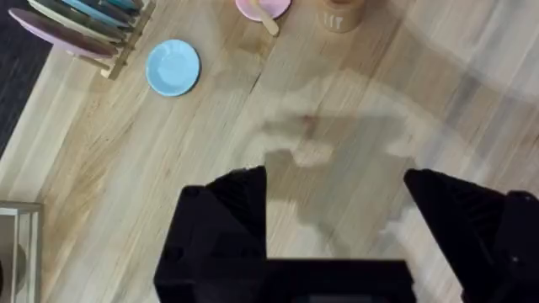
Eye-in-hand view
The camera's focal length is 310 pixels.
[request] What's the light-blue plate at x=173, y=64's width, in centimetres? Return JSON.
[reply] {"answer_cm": 7.9}
